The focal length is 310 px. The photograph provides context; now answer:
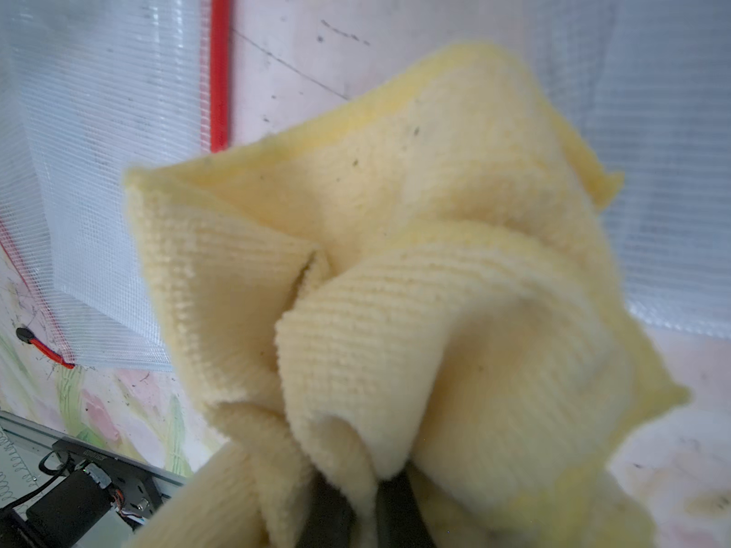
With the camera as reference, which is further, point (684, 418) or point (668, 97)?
point (684, 418)

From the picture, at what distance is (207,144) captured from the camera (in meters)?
0.159

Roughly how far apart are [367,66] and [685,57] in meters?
0.099

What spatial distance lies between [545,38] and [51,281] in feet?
1.268

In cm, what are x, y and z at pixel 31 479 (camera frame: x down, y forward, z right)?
(34.5, 53.6, -60.3)

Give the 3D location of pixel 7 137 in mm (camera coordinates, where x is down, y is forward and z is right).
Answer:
(-94, 216, -264)

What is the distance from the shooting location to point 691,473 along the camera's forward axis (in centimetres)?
13.4

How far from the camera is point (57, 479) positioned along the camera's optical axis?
1.323 ft

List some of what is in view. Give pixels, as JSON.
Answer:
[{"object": "bunched yellow cloth", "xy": [398, 261]}]

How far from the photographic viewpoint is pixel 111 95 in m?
0.170

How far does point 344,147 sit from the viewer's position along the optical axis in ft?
0.211

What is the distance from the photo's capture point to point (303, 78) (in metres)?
0.131

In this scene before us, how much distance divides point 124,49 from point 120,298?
16.4 centimetres

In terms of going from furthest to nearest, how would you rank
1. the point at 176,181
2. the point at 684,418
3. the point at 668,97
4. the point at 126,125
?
the point at 126,125
the point at 684,418
the point at 668,97
the point at 176,181

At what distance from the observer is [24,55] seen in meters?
0.182

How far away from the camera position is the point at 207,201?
0.060m

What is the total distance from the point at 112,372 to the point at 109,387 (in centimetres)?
2.6

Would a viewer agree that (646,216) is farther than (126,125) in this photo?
No
